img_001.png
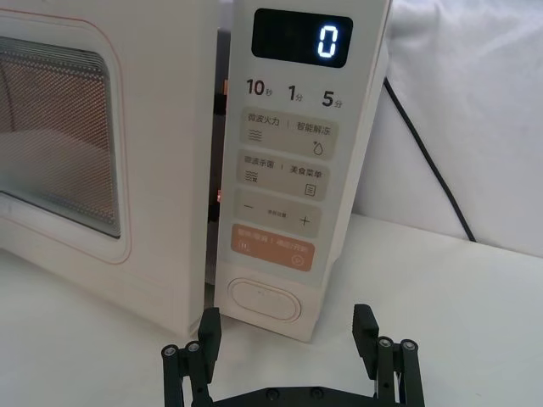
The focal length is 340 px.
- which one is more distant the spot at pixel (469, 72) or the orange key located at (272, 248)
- The spot at pixel (469, 72) is the more distant one.
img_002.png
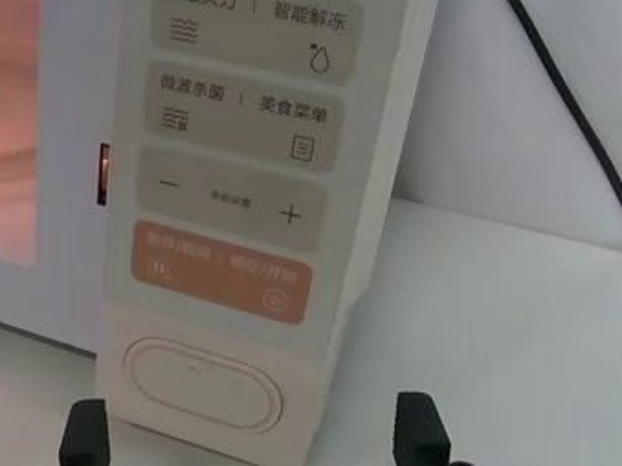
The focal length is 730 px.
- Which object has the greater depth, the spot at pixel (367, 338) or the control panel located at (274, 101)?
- It's the spot at pixel (367, 338).
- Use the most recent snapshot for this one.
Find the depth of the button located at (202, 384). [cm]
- The button located at (202, 384) sits about 25.0 centimeters away.
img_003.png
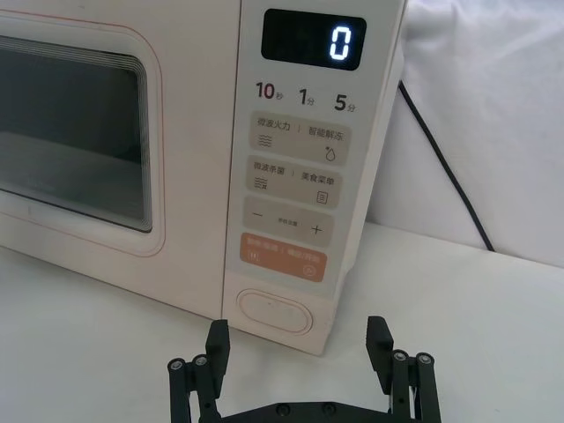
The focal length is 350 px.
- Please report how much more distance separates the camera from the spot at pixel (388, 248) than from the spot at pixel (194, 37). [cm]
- I'd say 25.2 centimeters.
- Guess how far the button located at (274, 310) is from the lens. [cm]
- That's 24.8 centimeters.
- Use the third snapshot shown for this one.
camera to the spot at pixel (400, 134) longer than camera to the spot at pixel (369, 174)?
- yes
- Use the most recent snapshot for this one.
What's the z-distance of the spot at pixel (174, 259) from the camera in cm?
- I'd estimate 26.2 centimeters.
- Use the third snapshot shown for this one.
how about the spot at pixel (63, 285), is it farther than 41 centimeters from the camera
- no
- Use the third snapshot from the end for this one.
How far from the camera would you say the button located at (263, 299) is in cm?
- 24.8 centimeters.
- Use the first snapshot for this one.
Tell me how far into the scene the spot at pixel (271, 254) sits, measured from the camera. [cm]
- 23.0 centimeters.
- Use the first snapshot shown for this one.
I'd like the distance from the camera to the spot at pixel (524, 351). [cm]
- Somewhere near 28.9 centimeters.
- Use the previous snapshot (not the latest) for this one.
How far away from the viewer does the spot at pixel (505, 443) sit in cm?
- It's about 32.3 centimeters away.
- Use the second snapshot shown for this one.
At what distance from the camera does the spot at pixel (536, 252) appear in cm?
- Around 48.4 centimeters.
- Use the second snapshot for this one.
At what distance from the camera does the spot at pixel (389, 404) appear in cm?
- Close to 33.0 centimeters.
